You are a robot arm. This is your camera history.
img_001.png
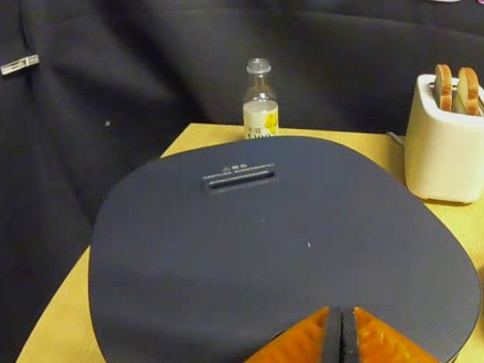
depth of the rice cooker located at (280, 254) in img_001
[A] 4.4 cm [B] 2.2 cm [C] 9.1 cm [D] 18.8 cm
D
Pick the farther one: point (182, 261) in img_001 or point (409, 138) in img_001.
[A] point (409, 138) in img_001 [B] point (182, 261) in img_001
A
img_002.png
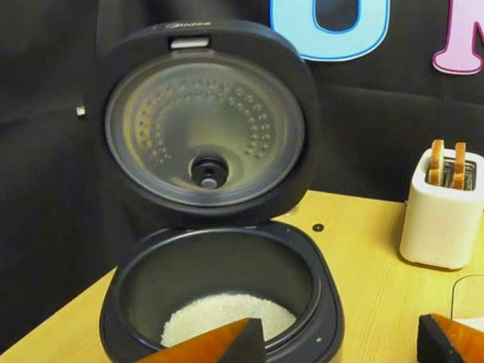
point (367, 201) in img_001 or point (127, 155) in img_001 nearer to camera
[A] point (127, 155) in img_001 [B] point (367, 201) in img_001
B
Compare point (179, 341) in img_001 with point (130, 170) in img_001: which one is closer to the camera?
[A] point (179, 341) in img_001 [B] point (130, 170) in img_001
A
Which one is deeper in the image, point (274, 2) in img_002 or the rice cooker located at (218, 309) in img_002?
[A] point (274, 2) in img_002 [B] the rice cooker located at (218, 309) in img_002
A
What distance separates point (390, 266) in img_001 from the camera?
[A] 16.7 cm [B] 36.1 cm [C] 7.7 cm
A
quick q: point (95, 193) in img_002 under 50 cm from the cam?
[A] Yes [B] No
B
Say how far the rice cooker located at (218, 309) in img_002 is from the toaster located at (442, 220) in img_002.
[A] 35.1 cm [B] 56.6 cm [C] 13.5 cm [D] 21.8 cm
A
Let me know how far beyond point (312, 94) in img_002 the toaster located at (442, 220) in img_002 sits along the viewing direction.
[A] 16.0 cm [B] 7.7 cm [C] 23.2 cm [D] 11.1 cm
A
